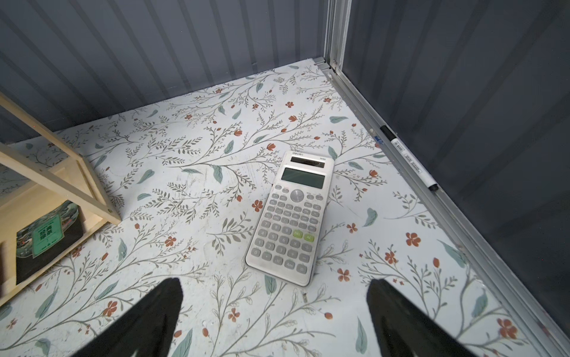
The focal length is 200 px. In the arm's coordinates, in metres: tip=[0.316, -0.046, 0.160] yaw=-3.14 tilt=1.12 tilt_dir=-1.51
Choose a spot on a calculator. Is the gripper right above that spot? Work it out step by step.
Calculator: pixel (282, 250)
Going straight down, the gripper lands at: (292, 317)
Offset right in the image: about -0.010 m
Offset up in the image: about 0.061 m
Image right, in the arm's axes = (cos(yaw), sin(yaw)) = (cos(-3.14), sin(-3.14)) = (-1.000, -0.002)
Image up, in the arm's axes = (-sin(yaw), cos(yaw)) = (0.002, -1.000)
Move = offset right * image right + offset up * image up = -0.010 * (-1.000, -0.002) + 0.061 * (0.002, -1.000) = (0.010, -0.061) m
Target = tip + move = (0.316, -0.046) + (0.010, -0.061) = (0.326, -0.107) m
Length of the move = sqrt(0.010^2 + (-0.061)^2) = 0.062 m
Lined up (within 0.02 m)? 0.062 >= 0.02, so no
